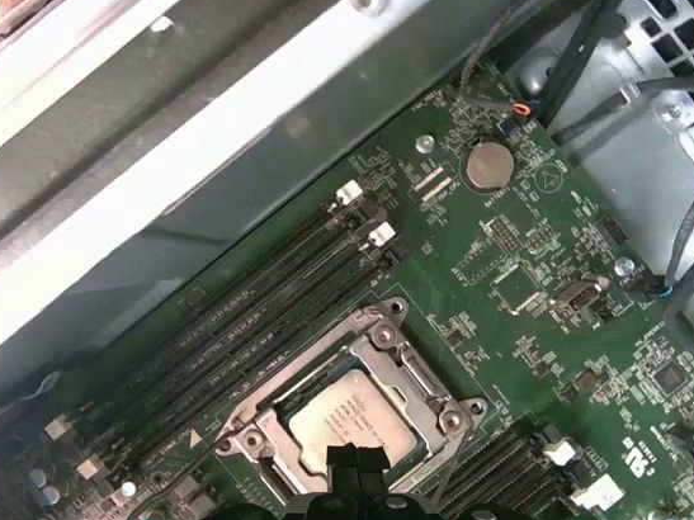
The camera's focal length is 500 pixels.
Measured point to point, the point at [420, 75] and the green motherboard at [518, 272] are 9.3 centimetres apart.
Along the camera's viewing axis, the green motherboard at [518, 272] is 22.0 centimetres out.
The real-world distance between the point at [99, 32] and the point at [622, 116] is approximately 24.5 centimetres.
In this image, the depth of the point at [577, 110] is roughly 23.7 centimetres.
The range from the camera to the point at [236, 31] is 6.2 centimetres.
The point at [404, 497] appears at a camera distance of 11.6 centimetres.
Relative to the camera, the point at [622, 116] sits at a depth of 23.7 centimetres.
